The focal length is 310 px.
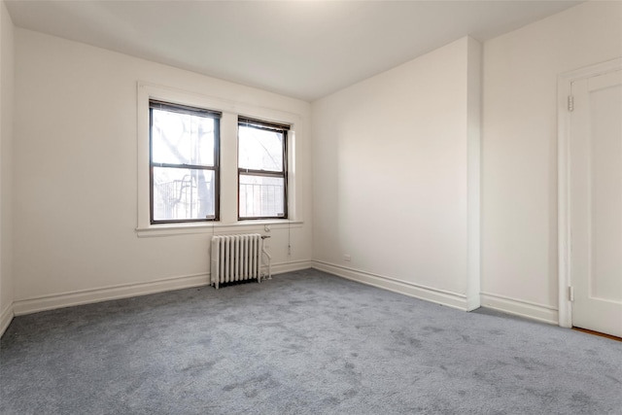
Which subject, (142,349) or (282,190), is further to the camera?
(282,190)

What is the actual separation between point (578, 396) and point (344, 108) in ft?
12.7

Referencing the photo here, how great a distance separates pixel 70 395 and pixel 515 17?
432cm

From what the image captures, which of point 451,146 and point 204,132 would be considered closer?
point 451,146

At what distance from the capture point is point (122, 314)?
292 centimetres

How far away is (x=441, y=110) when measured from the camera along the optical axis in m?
3.28

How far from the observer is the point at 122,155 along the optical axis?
3457 millimetres

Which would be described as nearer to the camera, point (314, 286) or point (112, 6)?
point (112, 6)

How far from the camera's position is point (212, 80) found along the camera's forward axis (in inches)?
160

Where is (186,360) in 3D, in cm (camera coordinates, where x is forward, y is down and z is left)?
(207, 103, 84)

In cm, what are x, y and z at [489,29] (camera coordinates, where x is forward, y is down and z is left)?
(295, -171, -171)

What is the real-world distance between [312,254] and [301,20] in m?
3.38

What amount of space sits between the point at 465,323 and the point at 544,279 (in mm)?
840

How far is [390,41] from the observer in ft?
10.4

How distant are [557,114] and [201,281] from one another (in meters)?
4.20

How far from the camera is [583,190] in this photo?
2.54m

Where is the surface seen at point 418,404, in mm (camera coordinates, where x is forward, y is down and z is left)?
(1599, 1027, -559)

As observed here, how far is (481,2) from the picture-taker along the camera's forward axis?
2555 millimetres

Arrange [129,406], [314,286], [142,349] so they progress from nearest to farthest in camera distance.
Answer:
1. [129,406]
2. [142,349]
3. [314,286]

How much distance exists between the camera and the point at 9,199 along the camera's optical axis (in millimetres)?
2750

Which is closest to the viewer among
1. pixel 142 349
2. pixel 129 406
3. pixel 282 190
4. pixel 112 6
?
pixel 129 406

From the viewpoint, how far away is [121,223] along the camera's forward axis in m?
3.45

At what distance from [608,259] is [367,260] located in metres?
2.34
